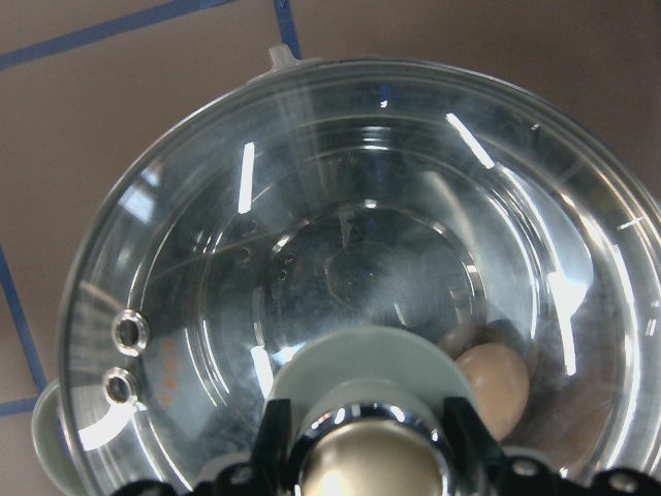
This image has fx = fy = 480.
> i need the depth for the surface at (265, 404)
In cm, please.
15.2 centimeters.
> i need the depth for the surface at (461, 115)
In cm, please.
18.0 centimeters.
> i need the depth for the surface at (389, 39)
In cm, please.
28.8 centimeters.
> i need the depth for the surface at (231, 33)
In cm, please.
29.7 centimeters.
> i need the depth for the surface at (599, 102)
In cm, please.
28.3 centimeters.
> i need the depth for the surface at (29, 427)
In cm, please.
35.9 centimeters.
